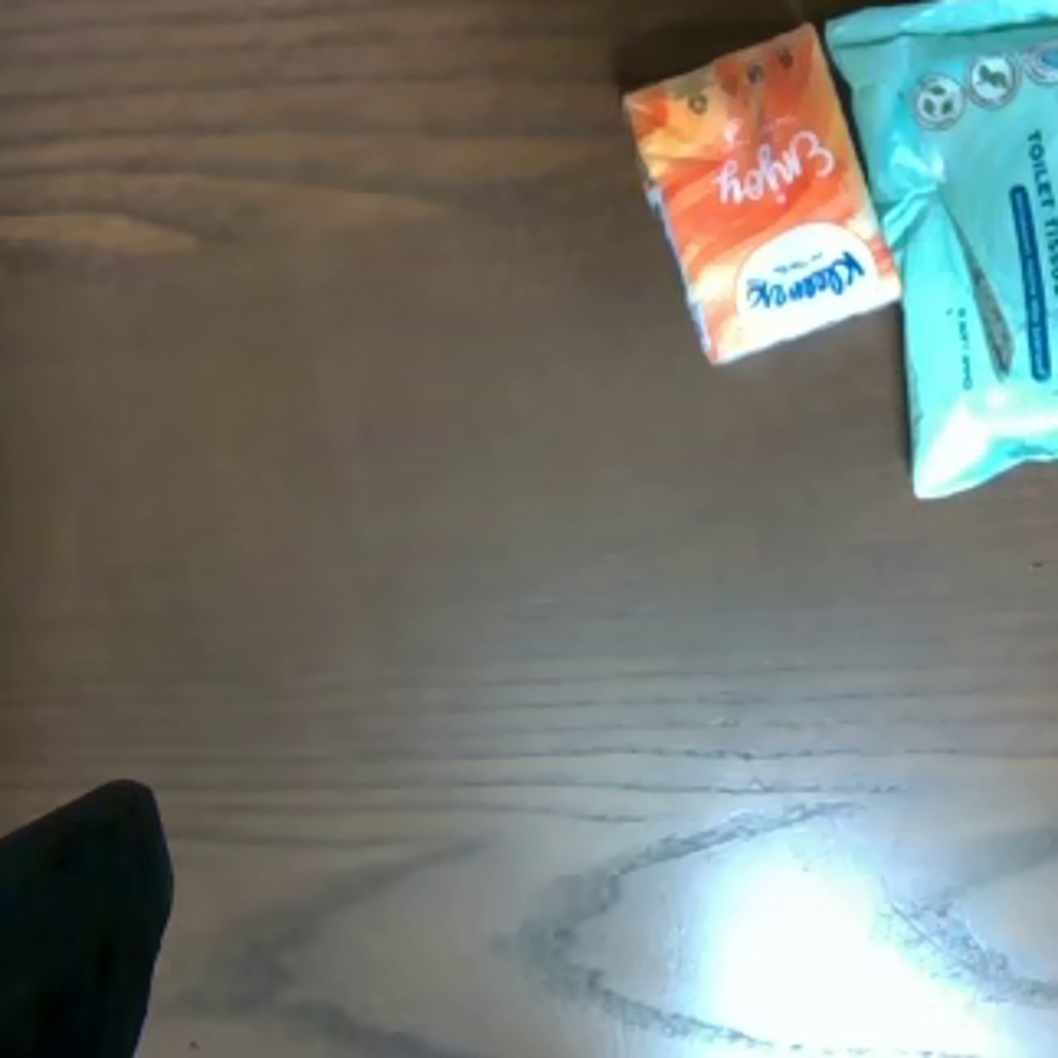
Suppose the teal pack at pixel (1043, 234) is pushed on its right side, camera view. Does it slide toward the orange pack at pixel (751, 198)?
yes
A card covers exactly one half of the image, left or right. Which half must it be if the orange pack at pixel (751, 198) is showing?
left
